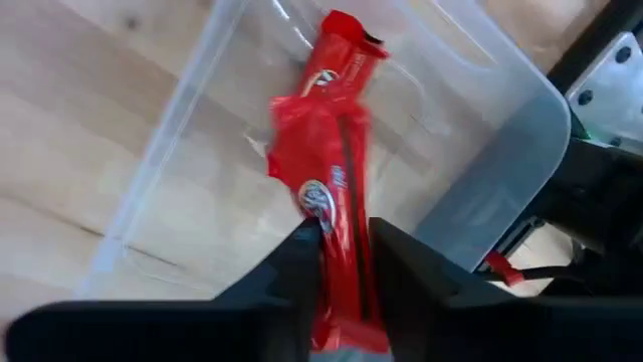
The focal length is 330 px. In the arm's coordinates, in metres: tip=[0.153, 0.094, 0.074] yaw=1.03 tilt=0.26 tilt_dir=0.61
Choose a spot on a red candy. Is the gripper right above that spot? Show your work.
Red candy: pixel (337, 217)
Where the gripper would land: (352, 237)
Gap right in the picture ≈ -0.009 m
Gap up in the picture ≈ 0.015 m
Picture right, in the arm's axes = (cos(yaw), sin(yaw)) = (cos(1.03), sin(1.03)) = (0.515, 0.857)
Picture up, in the arm's axes = (-sin(yaw), cos(yaw)) = (-0.857, 0.515)
Move = gap right × picture right + gap up × picture up = -0.009 × (0.515, 0.857) + 0.015 × (-0.857, 0.515) = (-0.017, 0.000) m
Target = tip + move = (0.153, 0.094) + (-0.017, 0.000) = (0.136, 0.094) m
Length of the move = √((-0.017)² + 0.000²) = 0.017 m
Lined up (within 0.02 m)? 0.017 < 0.02, so yes
